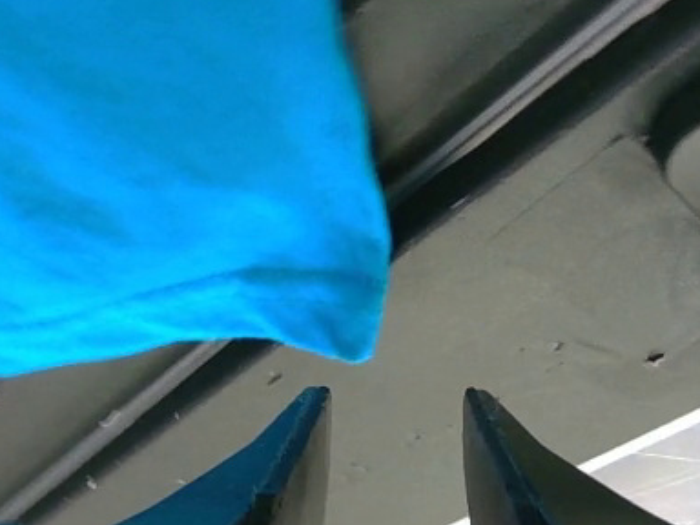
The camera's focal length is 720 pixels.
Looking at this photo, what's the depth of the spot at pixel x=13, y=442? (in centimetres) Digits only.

21.6

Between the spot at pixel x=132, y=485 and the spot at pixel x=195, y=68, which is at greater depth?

spot at pixel x=132, y=485

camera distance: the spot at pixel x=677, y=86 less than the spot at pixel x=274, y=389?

yes

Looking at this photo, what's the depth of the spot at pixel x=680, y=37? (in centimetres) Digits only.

12.4

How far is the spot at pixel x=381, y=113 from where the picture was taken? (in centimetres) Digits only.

14.2

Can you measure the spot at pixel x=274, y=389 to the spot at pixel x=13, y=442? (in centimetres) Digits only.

8.4

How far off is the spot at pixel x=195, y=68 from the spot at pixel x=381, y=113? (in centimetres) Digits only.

3.7

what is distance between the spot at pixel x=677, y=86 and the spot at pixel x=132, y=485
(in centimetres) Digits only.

19.6

